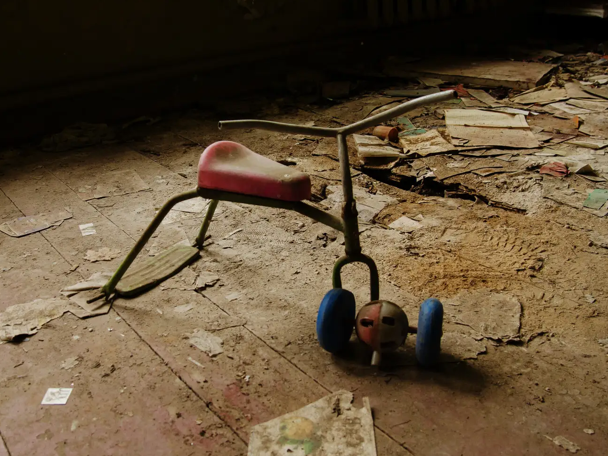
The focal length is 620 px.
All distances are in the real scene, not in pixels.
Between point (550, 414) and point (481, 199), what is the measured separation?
147 cm

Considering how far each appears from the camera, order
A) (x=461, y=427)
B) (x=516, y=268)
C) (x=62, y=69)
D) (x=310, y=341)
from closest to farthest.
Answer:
(x=461, y=427), (x=310, y=341), (x=516, y=268), (x=62, y=69)

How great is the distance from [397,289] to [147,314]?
87 cm

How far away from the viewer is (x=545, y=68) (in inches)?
195

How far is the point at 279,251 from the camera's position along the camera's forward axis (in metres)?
2.51

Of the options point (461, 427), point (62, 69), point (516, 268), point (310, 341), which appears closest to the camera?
point (461, 427)

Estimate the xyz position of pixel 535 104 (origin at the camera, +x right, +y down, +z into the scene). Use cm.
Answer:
(153, -82, 427)

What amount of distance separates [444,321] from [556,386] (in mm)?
386

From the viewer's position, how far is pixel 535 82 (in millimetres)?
4669

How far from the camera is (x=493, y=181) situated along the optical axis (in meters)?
3.11

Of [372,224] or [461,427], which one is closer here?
[461,427]

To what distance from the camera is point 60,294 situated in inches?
87.3

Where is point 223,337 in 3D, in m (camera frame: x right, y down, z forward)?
(-0.26, 0.35, 1.97)

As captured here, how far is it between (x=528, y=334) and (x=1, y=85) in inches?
136

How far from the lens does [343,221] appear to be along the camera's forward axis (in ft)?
6.04

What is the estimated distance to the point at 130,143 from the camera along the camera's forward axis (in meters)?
3.87

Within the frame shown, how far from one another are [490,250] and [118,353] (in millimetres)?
1464

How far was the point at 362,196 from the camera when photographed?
9.82 feet

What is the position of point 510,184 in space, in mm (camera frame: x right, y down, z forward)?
(980, -209, 3064)

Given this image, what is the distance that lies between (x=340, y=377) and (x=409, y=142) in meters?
2.15

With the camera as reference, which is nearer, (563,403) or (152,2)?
(563,403)

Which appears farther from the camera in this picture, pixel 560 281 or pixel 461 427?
pixel 560 281

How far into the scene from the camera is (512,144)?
3.55 m
